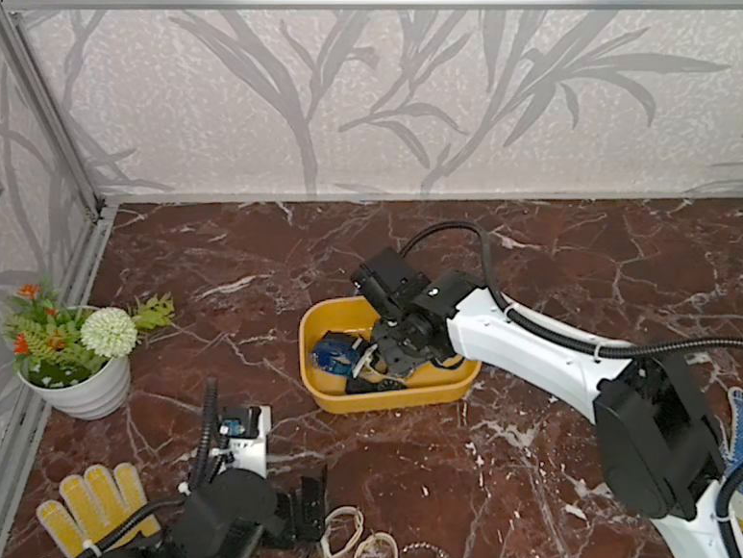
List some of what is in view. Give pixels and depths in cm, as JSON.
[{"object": "potted artificial flower plant", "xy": [78, 364], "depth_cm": 90.1}]
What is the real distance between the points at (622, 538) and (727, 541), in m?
0.275
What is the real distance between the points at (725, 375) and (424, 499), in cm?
47.0
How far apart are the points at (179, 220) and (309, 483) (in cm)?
66.2
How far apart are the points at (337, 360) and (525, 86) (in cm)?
51.5
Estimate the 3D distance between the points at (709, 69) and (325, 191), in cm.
65.8
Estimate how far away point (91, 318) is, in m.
0.876
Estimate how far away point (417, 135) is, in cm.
118.0
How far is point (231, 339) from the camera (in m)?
1.050
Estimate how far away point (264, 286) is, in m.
1.117
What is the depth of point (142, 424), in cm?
95.8
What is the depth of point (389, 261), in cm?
78.3
